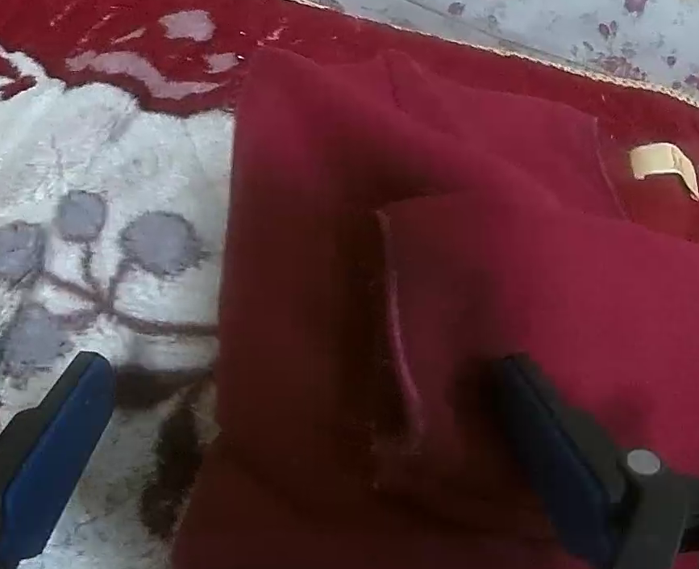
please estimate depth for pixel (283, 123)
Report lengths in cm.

That's 14.1cm.

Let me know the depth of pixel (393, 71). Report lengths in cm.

17.7cm, roughly.

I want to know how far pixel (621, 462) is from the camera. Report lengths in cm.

About 7.3cm from the camera.

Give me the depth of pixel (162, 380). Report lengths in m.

0.130m, roughly.

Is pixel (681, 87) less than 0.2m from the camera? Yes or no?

no

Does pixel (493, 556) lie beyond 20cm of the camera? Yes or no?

no

